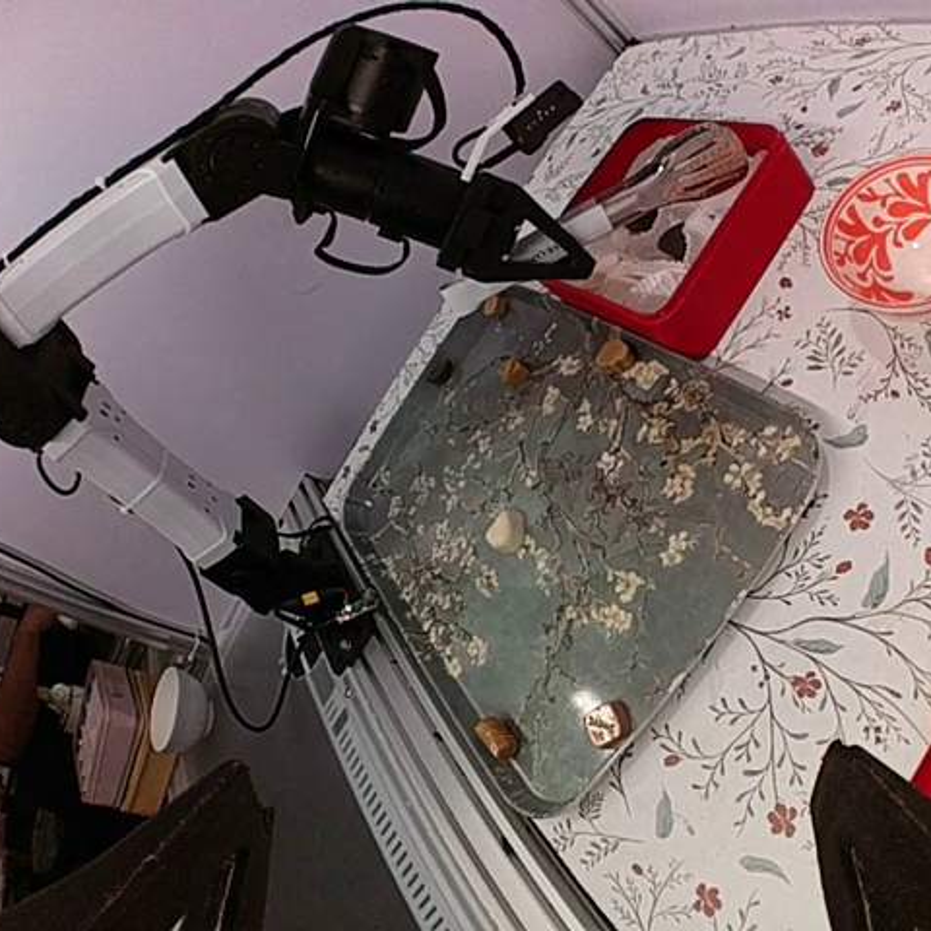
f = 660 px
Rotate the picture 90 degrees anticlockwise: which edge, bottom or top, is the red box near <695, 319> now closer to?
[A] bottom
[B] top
[B] top
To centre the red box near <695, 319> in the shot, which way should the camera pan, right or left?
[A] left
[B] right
[B] right
